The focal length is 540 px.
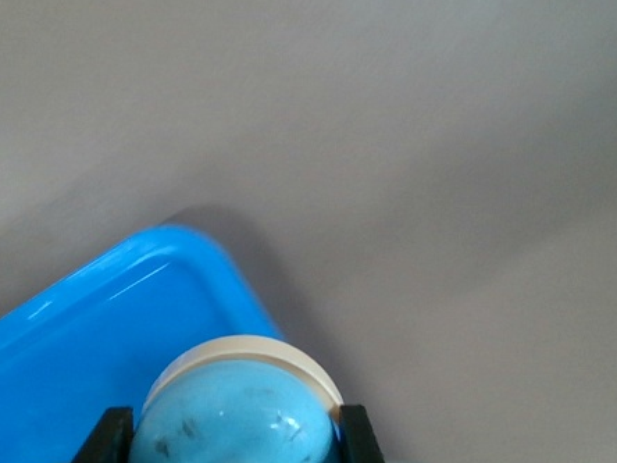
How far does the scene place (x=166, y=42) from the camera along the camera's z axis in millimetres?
276

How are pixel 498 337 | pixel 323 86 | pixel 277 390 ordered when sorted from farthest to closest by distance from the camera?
pixel 498 337 → pixel 323 86 → pixel 277 390

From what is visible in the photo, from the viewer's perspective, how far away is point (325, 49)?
10.88 inches

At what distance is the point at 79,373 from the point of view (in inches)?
12.15

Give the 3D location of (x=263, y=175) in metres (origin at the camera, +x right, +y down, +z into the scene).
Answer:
(-0.025, -0.030, 0.289)

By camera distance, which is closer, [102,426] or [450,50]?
[102,426]

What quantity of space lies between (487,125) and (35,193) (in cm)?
24.7

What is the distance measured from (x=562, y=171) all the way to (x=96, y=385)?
0.286m

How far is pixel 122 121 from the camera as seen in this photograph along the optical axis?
283 mm

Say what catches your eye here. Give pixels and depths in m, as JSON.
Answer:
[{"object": "tray", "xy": [100, 314], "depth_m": 0.301}]

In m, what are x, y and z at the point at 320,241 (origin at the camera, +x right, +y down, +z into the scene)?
(0.006, 0.005, 0.296)

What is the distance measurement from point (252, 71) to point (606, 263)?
21.4 centimetres

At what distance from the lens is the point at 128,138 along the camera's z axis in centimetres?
28.5

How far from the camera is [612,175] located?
288mm

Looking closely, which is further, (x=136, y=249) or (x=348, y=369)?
(x=348, y=369)

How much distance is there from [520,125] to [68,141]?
24.0 centimetres

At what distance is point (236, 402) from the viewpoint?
0.421 ft

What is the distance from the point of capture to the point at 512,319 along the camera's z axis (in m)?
0.304
